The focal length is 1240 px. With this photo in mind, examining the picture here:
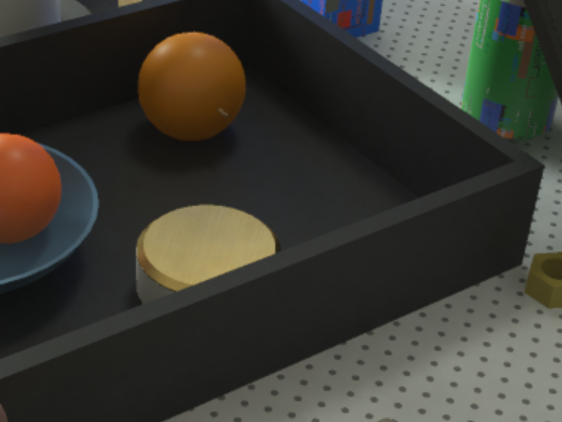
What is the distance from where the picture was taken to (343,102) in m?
0.870

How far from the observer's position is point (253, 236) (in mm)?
728

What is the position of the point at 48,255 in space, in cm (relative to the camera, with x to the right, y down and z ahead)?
(-14.1, 2.7, 74.4)

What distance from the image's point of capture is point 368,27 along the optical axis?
40.03 inches

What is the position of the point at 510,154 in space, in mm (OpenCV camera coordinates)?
(137, -34, 749)

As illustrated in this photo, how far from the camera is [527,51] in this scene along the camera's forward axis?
0.853 metres

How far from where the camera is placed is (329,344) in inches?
27.86

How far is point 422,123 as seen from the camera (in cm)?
80.5

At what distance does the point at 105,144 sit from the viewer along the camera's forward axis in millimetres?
860

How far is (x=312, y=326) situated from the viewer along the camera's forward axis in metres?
0.690

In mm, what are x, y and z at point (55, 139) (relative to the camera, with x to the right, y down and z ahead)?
(-158, -50, 861)

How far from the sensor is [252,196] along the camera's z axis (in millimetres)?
821

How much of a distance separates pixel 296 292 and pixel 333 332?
51 mm
